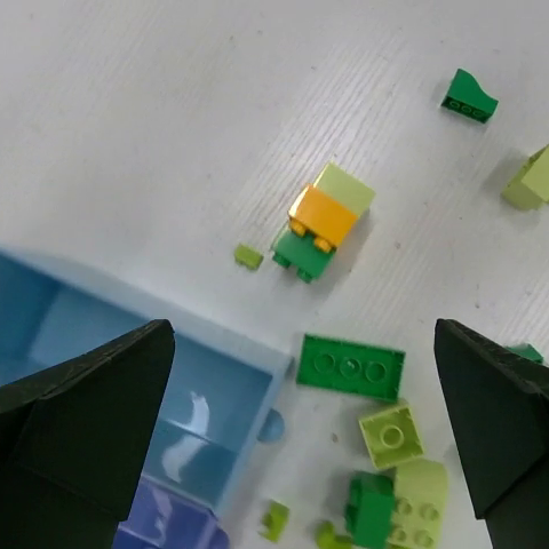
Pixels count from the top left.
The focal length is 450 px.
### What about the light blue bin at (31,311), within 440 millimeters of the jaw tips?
yes

